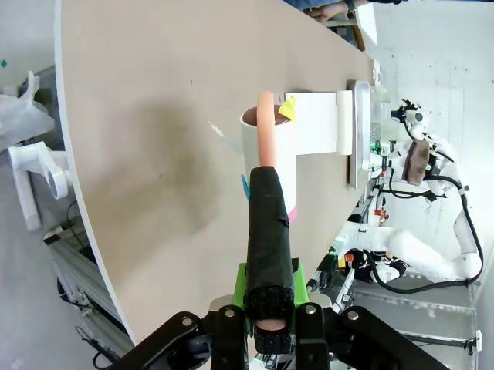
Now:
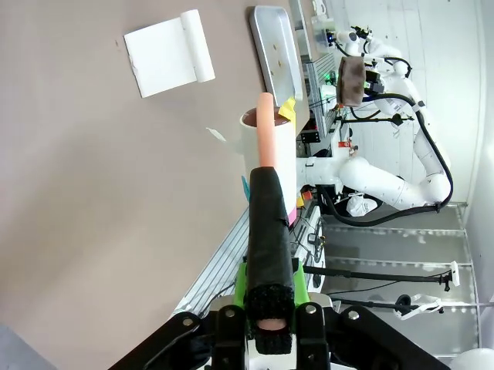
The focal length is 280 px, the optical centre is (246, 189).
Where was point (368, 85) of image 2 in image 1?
[429, 168]
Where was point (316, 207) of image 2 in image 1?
[352, 270]
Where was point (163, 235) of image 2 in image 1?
hidden
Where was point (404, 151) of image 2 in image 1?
[429, 225]
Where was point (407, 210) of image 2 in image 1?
[441, 283]
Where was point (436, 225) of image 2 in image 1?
[448, 301]
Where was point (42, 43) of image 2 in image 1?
[236, 81]
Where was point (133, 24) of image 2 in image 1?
[290, 85]
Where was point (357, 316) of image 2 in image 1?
on the gripper
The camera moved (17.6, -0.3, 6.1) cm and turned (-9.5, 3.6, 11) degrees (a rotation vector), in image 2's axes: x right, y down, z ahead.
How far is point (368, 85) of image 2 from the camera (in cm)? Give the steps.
Same point in image 1: (429, 168)
Lens distortion: too large to triangulate
Depth by eye: about 87.5 cm
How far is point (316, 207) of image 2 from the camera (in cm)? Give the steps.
Same point in image 1: (352, 270)
Lens distortion: too large to triangulate
Depth by eye: about 145.7 cm
